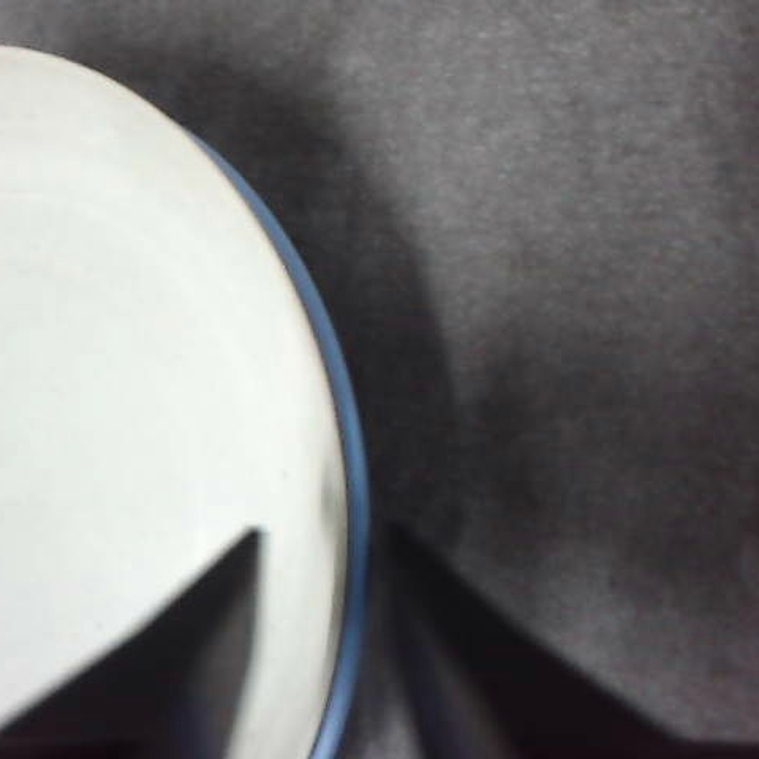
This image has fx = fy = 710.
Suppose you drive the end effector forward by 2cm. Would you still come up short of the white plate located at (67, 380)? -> Yes
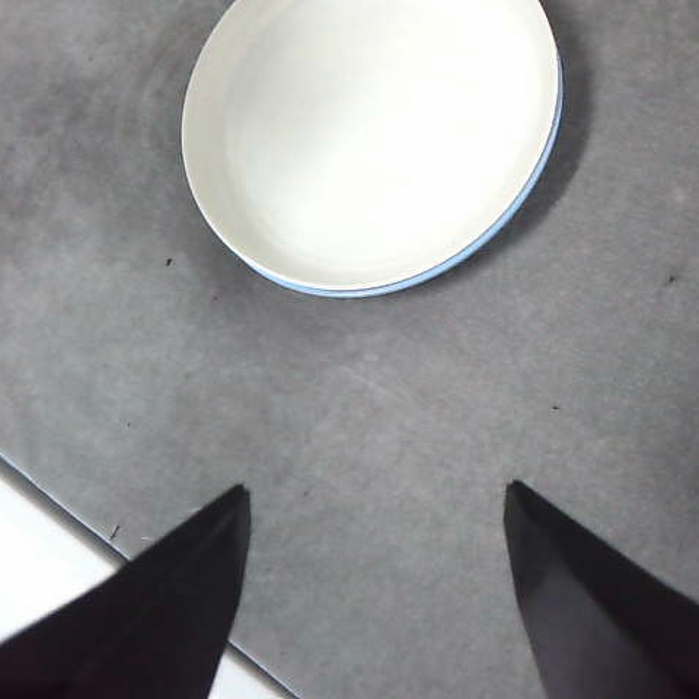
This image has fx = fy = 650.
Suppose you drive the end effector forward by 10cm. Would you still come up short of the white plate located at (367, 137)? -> Yes
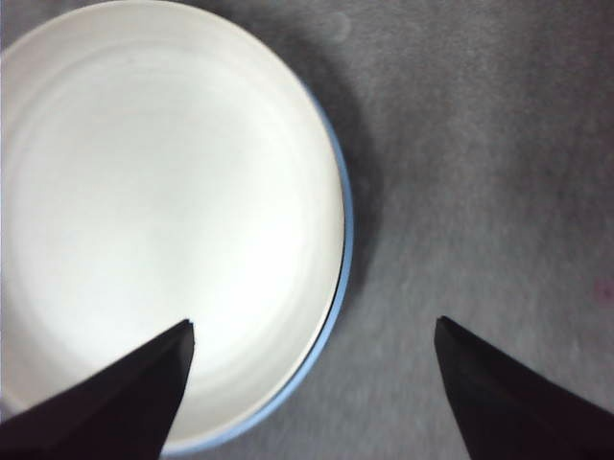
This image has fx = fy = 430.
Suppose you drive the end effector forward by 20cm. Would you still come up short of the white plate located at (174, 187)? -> No
